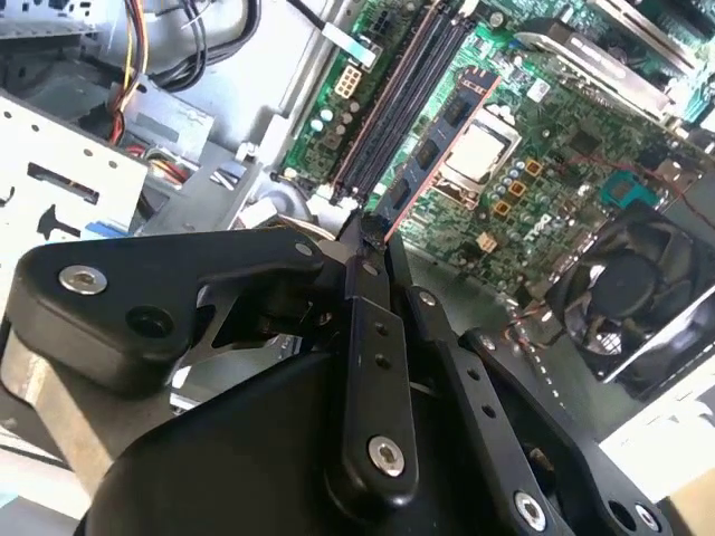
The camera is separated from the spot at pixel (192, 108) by 10.5 in.
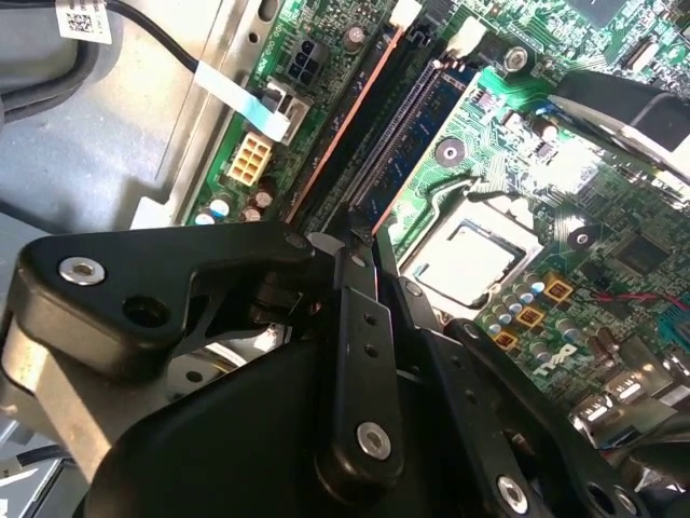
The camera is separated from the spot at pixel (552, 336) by 8.7 in.
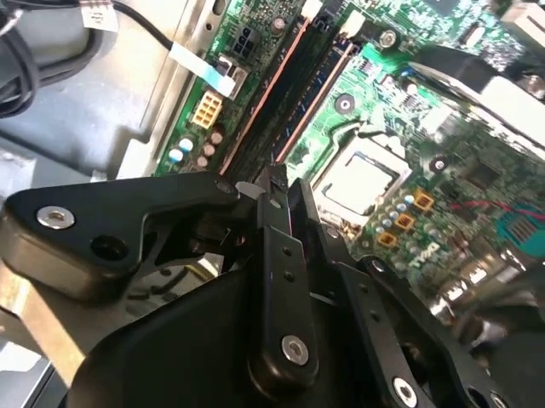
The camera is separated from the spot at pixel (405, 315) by 3.9 in.
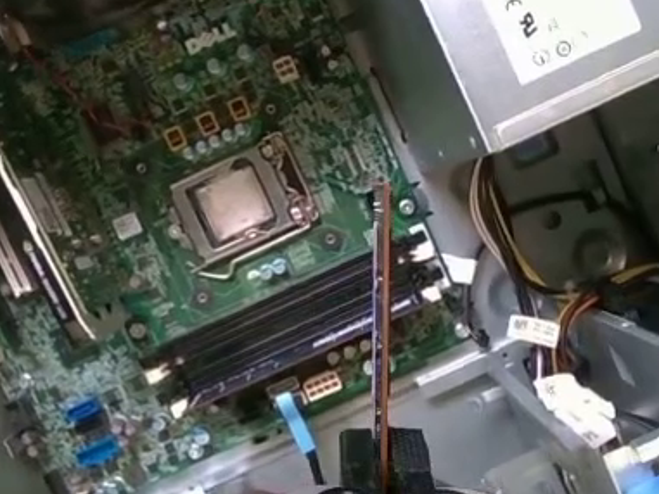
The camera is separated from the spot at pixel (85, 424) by 14.3 in.
